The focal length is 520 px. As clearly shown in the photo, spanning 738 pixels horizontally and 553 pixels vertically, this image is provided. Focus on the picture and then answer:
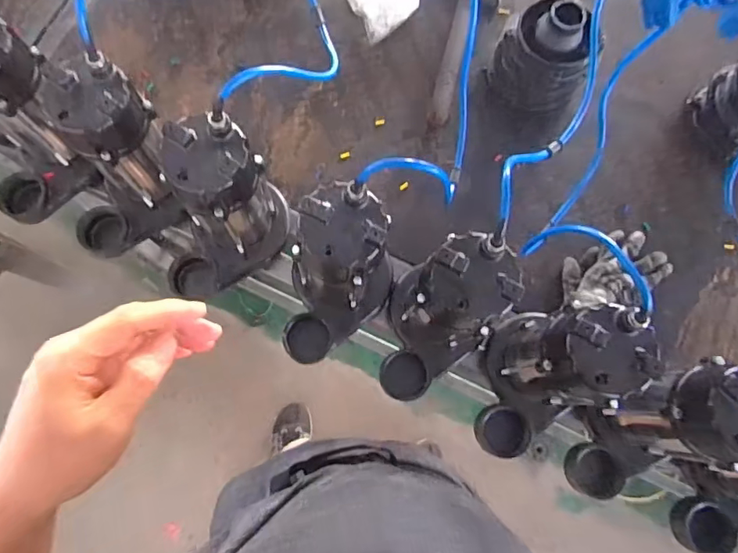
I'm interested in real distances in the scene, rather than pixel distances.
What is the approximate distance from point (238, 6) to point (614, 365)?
0.765m

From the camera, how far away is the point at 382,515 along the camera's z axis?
0.385 meters

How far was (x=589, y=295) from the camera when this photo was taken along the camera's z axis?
71.1cm

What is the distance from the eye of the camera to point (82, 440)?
29.1 centimetres

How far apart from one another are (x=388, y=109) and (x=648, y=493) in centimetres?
112.8

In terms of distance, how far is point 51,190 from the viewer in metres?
0.698

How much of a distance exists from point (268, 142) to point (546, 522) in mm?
1298

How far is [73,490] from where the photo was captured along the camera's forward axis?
0.990ft

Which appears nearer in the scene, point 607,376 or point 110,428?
point 110,428

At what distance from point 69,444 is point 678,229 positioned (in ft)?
2.709

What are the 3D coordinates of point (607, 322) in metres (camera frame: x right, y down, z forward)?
(0.228, 0.045, 0.503)

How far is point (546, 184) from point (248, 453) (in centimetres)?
103.2

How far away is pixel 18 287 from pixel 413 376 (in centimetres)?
100.4

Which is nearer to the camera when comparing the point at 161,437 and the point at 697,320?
the point at 697,320

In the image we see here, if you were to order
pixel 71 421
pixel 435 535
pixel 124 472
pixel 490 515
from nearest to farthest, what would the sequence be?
1. pixel 71 421
2. pixel 435 535
3. pixel 490 515
4. pixel 124 472

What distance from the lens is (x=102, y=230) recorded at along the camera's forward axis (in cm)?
71.0

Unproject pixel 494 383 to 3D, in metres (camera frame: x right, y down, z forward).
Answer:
(0.169, 0.145, 0.702)

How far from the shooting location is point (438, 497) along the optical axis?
1.426 feet

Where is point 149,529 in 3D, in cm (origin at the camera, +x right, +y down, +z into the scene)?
(-52.9, 61.2, 122.7)

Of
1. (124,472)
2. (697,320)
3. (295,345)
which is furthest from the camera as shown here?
(124,472)

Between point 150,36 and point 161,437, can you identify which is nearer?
point 150,36

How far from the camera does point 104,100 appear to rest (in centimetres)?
52.3

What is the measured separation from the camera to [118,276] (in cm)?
137.4
